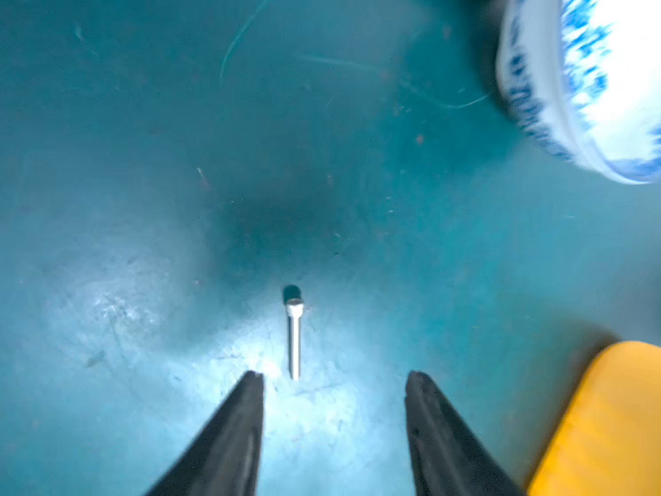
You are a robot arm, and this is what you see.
Robot, how far forward along the tool axis is the lone screw from your fingertips? Answer: Approximately 3.6cm.
Is the lone screw on the gripper's right or left side? Answer: Left.
